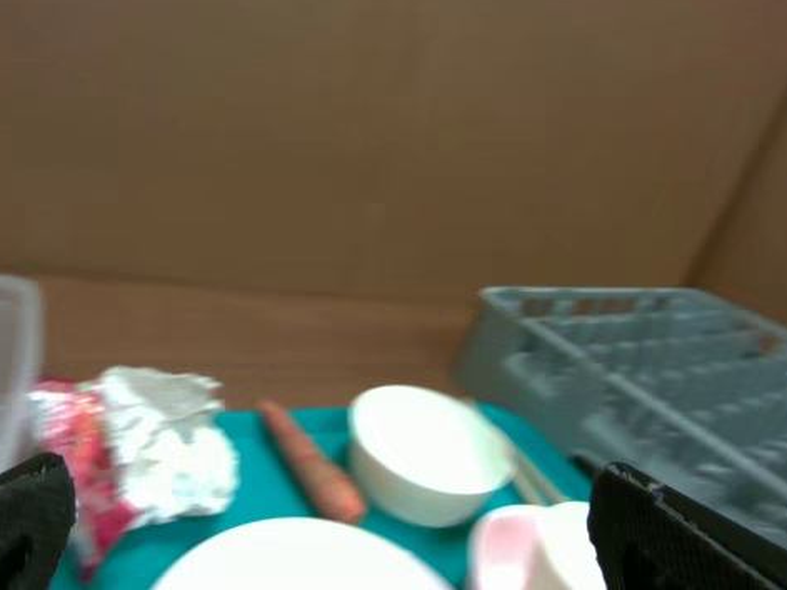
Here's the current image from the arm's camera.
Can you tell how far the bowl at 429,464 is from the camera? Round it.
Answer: 41 centimetres.
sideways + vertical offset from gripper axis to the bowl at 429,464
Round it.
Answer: Right: 7 centimetres / down: 22 centimetres.
